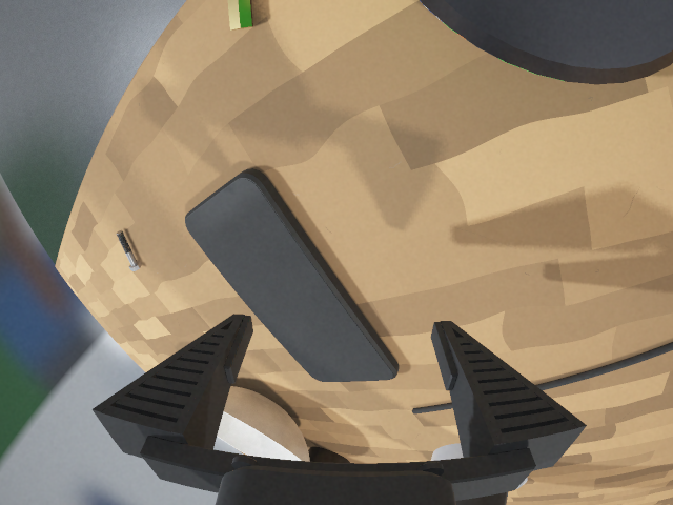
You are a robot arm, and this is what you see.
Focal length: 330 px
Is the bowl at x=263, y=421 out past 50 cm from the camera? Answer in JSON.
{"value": false}
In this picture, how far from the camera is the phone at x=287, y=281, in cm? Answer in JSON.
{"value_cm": 16.6}
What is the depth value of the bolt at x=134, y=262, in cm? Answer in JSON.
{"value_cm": 23.6}
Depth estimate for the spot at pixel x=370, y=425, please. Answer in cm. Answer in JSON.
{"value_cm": 25.5}
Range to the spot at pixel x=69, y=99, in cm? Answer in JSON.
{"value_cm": 130.9}
